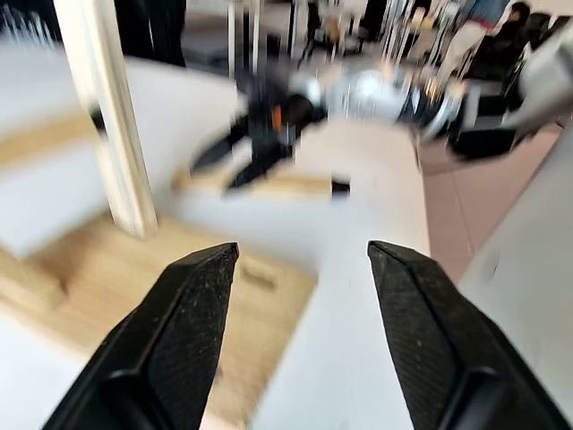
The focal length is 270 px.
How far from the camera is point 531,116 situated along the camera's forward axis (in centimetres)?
28.5

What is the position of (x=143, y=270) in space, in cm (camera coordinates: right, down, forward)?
(-12.4, 3.1, 22.5)

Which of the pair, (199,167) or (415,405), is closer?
(415,405)

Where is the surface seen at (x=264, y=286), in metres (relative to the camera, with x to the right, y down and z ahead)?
(-0.025, 0.046, 0.230)

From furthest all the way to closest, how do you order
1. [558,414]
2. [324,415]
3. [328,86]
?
[328,86], [324,415], [558,414]

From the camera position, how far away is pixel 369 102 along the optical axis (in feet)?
0.997

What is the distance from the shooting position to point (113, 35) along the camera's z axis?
0.174 m

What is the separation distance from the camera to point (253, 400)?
0.176 meters

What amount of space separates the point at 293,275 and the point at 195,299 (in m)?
0.179

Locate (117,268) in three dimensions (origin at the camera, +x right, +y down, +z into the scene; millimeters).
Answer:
(-144, 30, 223)

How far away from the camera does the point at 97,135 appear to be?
20.6 cm

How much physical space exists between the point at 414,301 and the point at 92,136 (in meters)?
0.245

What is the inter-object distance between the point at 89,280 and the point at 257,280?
13.0 centimetres

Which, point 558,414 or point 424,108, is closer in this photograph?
point 558,414

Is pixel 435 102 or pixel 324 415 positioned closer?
pixel 324 415

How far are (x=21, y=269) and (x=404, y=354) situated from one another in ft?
0.855

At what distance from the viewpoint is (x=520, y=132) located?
0.998ft

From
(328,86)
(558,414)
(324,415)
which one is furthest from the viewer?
(328,86)

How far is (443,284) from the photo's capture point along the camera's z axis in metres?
0.065

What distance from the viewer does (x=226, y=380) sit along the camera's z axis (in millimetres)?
178

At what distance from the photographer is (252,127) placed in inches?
10.92

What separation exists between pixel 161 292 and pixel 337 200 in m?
0.315
